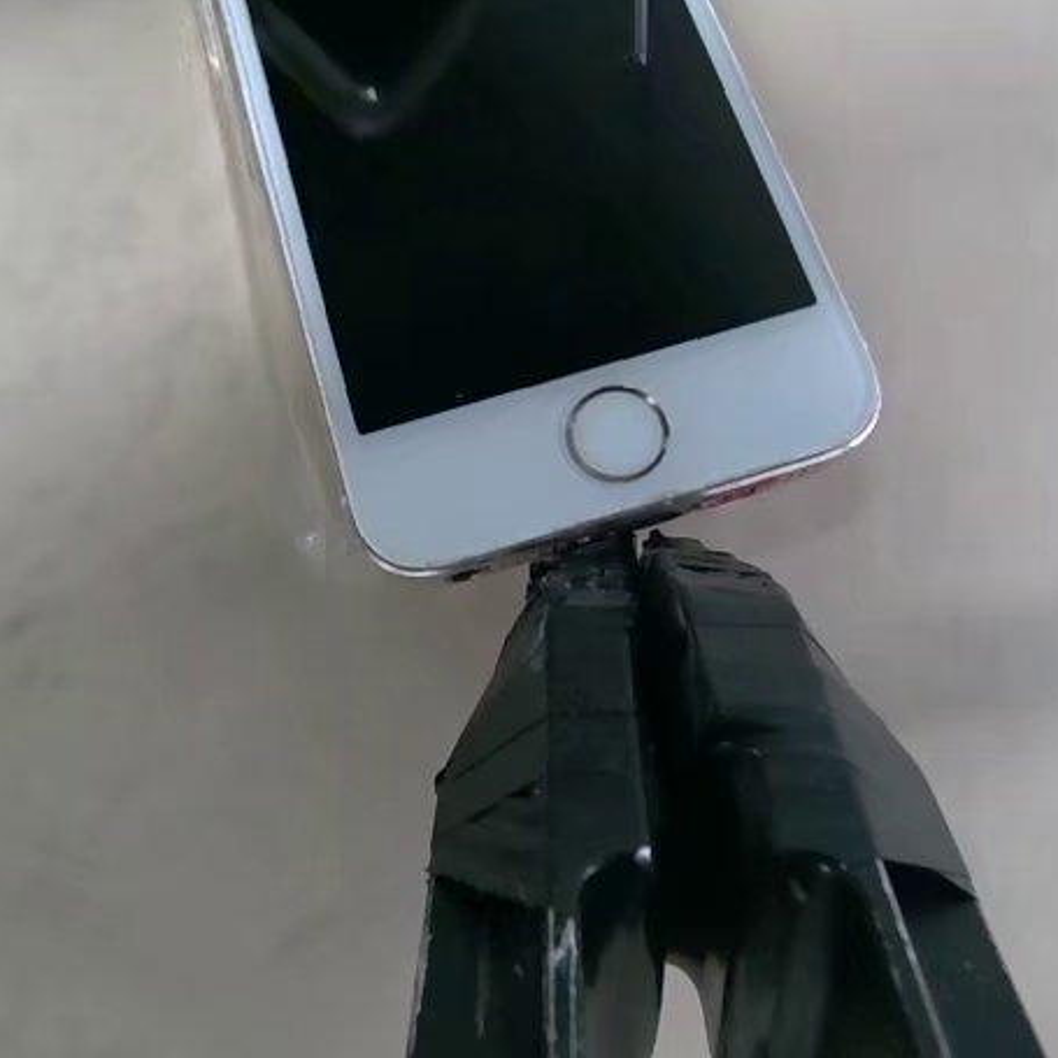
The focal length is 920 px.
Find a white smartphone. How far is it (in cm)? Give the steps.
Position in the image: (573, 319)
Edges: (288, 276), (761, 120)
Size in pixels = sqrt((761 - 288)^2 + (276 - 120)^2) = 498 px
Physical size: about 5.9 cm
Depth = focal length * physical size / size in pixels = 920 * 5.9 / 498 = 10.9 cm
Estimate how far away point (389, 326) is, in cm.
9.9
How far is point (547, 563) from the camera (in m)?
0.10
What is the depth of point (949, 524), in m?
0.11
